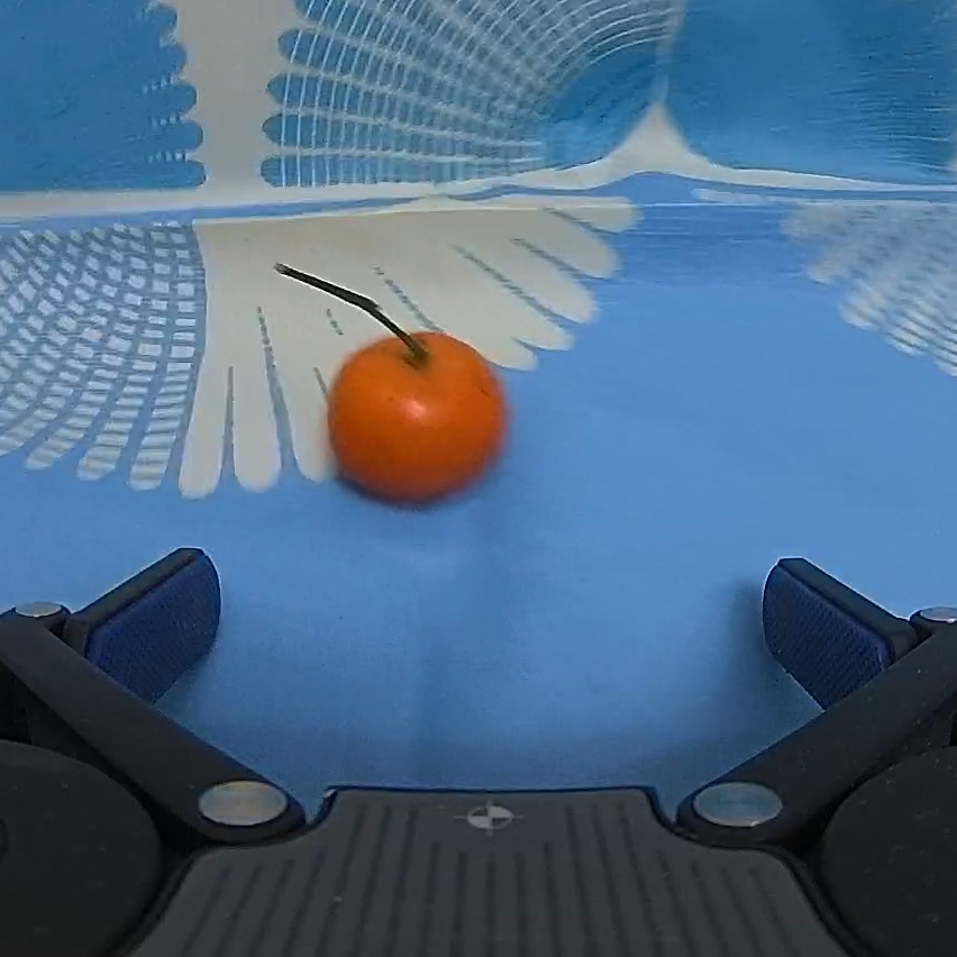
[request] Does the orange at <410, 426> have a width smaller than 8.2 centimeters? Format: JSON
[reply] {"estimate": true}
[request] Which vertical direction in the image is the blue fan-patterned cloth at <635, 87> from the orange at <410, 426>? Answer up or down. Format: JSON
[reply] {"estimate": "up"}
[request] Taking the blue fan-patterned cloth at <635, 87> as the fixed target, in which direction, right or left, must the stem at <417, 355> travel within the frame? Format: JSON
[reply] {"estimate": "right"}
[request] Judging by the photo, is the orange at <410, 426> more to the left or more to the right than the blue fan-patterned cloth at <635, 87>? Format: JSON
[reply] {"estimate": "left"}
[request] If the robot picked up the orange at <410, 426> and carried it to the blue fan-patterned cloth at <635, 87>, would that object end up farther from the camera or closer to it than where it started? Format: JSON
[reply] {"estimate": "farther"}
